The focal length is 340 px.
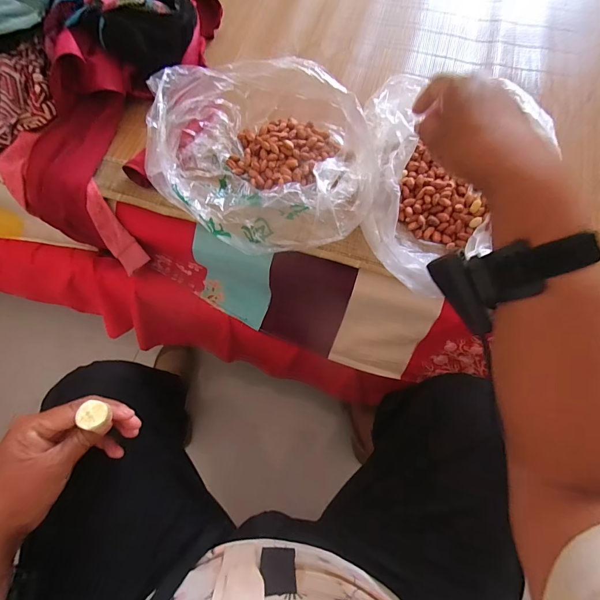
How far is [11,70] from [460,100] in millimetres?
549

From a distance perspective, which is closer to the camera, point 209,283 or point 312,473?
point 209,283

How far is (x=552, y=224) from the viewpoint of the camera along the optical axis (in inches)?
8.15

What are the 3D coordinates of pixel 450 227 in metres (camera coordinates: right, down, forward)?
(0.185, -0.090, 0.418)

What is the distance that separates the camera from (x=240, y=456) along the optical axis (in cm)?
105.0

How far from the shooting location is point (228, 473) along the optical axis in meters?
1.031

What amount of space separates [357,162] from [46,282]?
0.571 m

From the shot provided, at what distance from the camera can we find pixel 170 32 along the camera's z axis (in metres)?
0.473

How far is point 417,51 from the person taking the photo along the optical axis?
54.8cm

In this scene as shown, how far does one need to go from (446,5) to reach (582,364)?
25.86 inches

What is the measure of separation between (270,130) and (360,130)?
13.4cm

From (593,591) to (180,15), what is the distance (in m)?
0.696

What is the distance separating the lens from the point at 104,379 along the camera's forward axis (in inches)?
15.77

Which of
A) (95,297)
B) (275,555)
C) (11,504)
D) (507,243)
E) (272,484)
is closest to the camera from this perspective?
(507,243)

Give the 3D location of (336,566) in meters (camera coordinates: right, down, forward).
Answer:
(0.034, 0.250, 0.320)

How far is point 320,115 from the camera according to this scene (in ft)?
1.672

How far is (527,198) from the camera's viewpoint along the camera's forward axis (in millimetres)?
214

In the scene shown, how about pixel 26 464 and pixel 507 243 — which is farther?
pixel 26 464

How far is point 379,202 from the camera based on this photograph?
409 millimetres

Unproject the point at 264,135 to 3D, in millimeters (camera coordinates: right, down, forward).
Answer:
(-49, -228, 470)

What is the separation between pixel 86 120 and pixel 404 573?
66.8cm

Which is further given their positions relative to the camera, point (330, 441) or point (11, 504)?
point (330, 441)

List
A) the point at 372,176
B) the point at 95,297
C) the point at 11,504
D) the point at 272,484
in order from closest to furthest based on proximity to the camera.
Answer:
the point at 11,504, the point at 372,176, the point at 95,297, the point at 272,484
